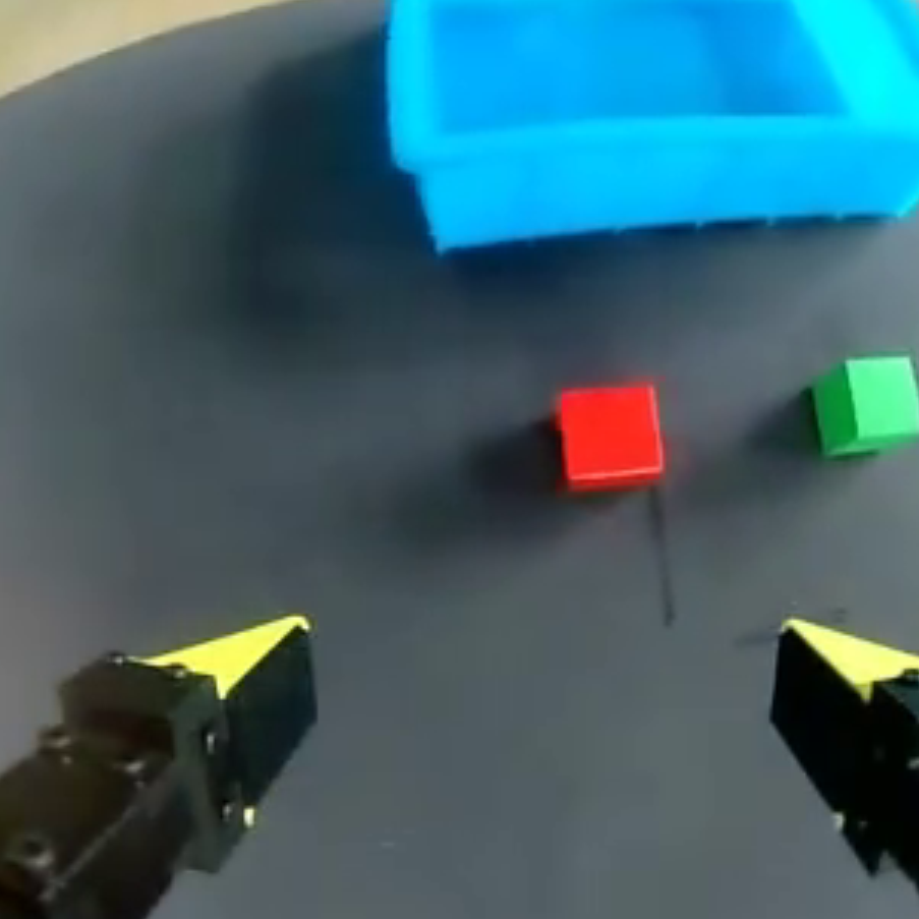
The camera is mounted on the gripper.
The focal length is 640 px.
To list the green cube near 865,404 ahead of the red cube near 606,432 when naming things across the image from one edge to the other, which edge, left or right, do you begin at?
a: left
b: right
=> b: right
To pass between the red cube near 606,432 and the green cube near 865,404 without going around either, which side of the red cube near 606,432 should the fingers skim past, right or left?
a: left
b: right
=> b: right
